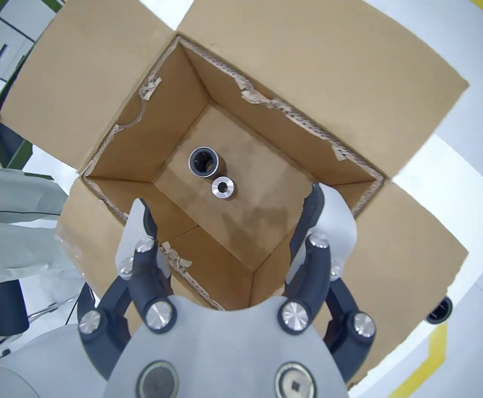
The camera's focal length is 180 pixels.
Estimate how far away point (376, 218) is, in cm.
17.3
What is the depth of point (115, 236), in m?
0.225
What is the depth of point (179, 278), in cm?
21.2
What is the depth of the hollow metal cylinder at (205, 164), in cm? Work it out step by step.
True span ≈ 5.0 cm
Edge pixels: (195, 175), (217, 153)
Span in pixels = √((217 − 195)² + (175 − 153)²) = 31 px
Depth = focal length × true span / span in pixels = 180 × 5.0 / 31 = 29.0 cm
